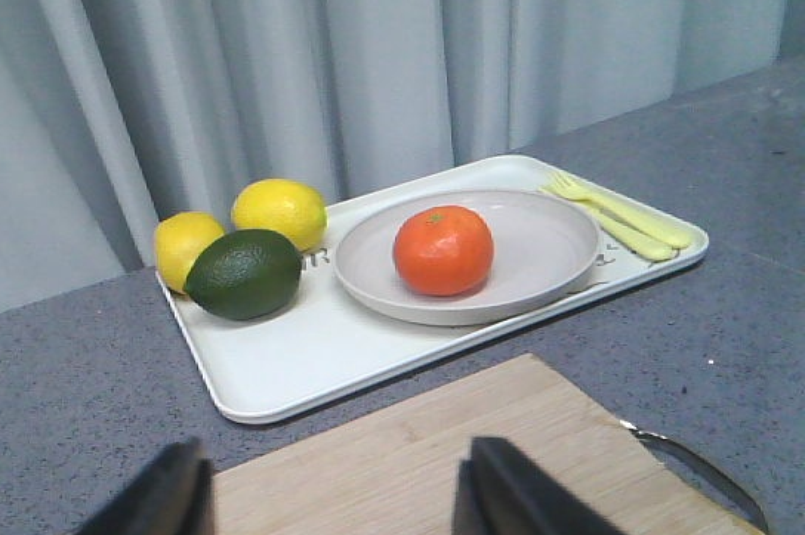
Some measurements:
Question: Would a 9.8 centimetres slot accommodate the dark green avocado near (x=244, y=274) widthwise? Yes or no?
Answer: yes

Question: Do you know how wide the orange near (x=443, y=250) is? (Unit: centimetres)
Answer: 6.9 centimetres

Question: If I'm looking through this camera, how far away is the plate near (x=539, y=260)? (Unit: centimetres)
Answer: 55.7 centimetres

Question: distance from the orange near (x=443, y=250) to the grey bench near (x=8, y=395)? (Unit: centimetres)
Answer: 32.0 centimetres

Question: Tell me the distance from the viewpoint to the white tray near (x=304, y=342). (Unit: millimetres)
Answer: 510 millimetres

